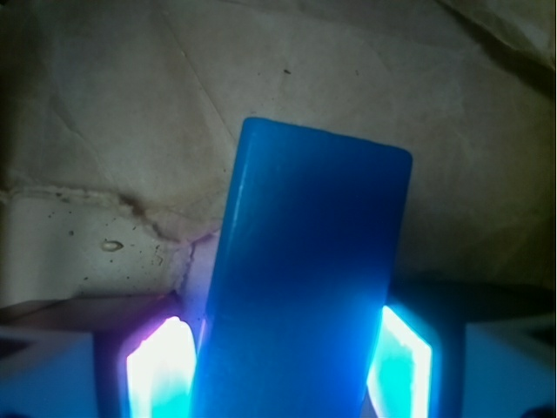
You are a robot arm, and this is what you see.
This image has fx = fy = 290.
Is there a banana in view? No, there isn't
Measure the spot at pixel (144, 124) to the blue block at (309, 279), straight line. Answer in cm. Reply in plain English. The spot at pixel (144, 124) and the blue block at (309, 279) are 4.9 cm apart.
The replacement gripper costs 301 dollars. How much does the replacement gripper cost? The replacement gripper costs 301 dollars.
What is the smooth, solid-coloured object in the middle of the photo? It is a blue rectangular block.
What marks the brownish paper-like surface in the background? Creases and wrinkles
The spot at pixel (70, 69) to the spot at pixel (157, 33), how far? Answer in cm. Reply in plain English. Taking depth into account, the spot at pixel (70, 69) and the spot at pixel (157, 33) are 2.2 cm apart.
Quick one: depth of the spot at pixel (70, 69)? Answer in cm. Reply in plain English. From the look of it, the spot at pixel (70, 69) is 6.3 cm from the camera.
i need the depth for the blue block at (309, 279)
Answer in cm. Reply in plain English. From where the picture was taken, the blue block at (309, 279) is about 5.3 cm away.
